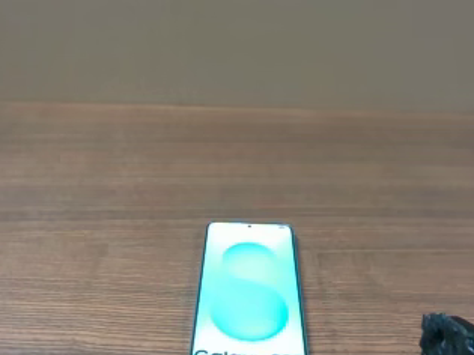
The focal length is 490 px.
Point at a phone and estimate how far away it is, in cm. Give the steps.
Position in the image: (250, 343)
Edge pixels: (197, 302), (300, 306)
Size in the image = √((300 − 197)² + (306 − 302)²) = 103 px
Actual size ≈ 6.8 cm
Distance = focal length × actual size / size in the image = 490 × 6.8 / 103 = 32.3 cm
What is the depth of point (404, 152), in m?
0.53
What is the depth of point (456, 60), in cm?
58.7
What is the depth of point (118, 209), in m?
0.43
